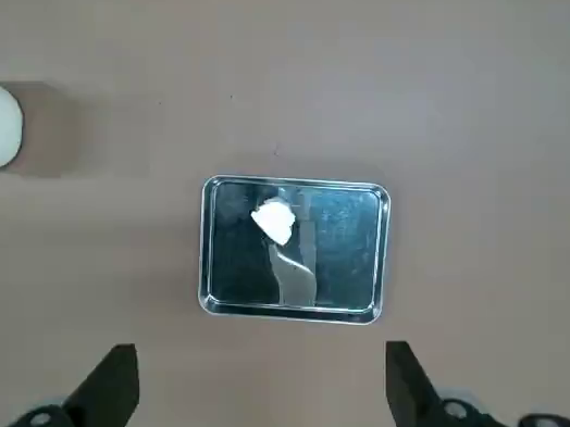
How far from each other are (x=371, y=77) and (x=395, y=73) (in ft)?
0.111

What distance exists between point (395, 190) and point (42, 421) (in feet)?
1.815

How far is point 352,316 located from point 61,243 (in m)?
0.447

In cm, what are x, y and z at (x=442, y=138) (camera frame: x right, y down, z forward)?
(22.2, -10.6, 58.9)

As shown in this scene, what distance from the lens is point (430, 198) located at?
1.970 feet

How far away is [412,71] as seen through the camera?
57.8cm

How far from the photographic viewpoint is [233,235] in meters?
0.611

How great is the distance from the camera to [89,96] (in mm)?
603

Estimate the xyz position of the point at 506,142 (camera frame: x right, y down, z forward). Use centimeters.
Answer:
(31.2, -10.0, 58.5)

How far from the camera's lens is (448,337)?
0.624 metres

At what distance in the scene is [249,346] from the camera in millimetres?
639

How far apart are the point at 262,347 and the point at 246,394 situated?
8.0 cm

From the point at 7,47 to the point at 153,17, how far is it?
0.722 ft

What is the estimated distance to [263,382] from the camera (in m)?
0.645

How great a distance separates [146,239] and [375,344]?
374 mm

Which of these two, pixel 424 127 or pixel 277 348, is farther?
pixel 277 348

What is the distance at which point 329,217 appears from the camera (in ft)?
1.978

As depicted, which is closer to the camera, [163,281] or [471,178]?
[471,178]

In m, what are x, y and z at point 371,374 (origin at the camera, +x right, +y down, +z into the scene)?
(0.129, 0.241, 0.637)

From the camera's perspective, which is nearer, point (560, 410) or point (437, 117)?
point (437, 117)

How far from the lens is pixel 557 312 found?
0.612 meters
